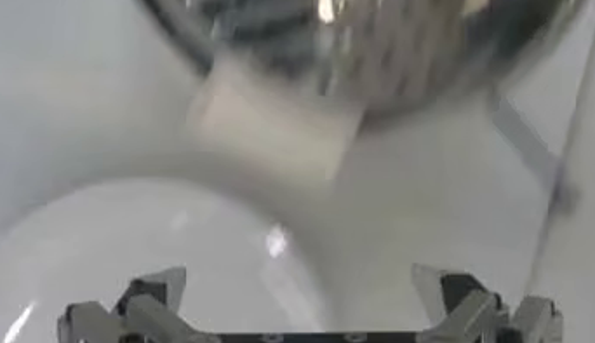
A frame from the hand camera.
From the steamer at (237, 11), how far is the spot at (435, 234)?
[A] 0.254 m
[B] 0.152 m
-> A
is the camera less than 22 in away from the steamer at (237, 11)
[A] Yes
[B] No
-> A
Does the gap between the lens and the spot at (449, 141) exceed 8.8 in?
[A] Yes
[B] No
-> A
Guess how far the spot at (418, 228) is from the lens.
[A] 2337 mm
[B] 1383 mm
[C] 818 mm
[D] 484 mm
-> D
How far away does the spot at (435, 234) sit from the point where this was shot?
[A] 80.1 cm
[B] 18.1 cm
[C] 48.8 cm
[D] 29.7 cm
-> C
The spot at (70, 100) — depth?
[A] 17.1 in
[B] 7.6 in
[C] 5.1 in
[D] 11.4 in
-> A
